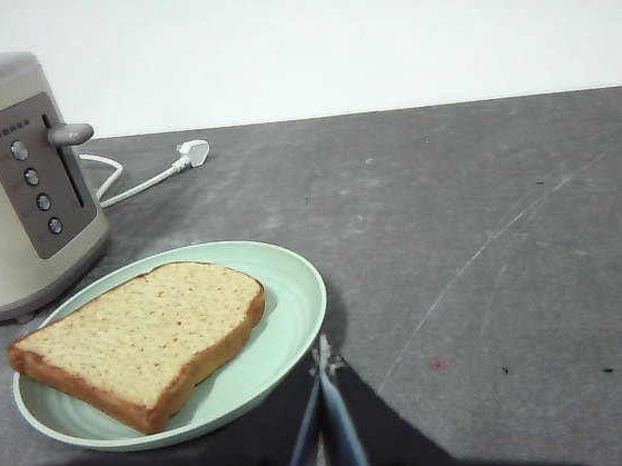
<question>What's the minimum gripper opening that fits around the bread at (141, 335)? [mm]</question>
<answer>~135 millimetres.</answer>
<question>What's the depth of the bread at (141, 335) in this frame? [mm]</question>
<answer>~314 millimetres.</answer>
